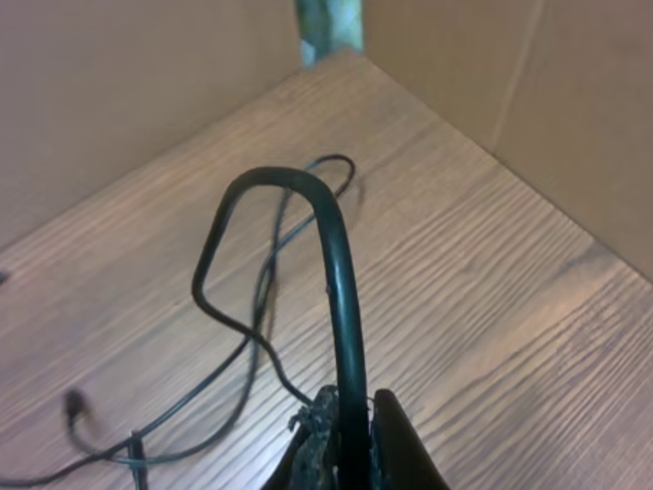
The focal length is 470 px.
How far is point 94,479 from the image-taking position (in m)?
0.383

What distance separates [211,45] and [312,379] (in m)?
0.334

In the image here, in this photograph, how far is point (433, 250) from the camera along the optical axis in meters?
0.443

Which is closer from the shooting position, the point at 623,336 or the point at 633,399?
the point at 633,399

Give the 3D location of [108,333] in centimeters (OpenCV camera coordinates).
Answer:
(-19.4, 8.0, 43.9)

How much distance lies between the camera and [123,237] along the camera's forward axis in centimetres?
48.5

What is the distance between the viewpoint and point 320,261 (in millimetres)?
451

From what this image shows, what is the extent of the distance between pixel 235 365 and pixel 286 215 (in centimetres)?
15.3

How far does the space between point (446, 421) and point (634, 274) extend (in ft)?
0.742

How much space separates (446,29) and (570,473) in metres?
0.397

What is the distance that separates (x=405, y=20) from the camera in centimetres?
47.0

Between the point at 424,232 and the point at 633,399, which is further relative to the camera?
the point at 424,232

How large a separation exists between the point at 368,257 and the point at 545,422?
207 millimetres

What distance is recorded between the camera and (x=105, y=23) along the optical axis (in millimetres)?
394

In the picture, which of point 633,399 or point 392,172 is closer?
point 633,399

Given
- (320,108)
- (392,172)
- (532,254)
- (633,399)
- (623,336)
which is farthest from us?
(320,108)

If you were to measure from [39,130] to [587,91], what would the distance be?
1.493 ft

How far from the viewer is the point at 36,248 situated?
489 mm

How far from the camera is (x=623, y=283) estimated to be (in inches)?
16.05

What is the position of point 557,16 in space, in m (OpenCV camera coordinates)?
(0.170, -0.169, 0.328)

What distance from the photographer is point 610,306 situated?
400 mm

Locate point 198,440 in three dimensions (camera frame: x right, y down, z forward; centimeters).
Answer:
(-10.2, 15.7, 38.8)

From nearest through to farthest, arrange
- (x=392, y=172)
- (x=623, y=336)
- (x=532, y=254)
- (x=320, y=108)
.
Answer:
(x=623, y=336), (x=532, y=254), (x=392, y=172), (x=320, y=108)
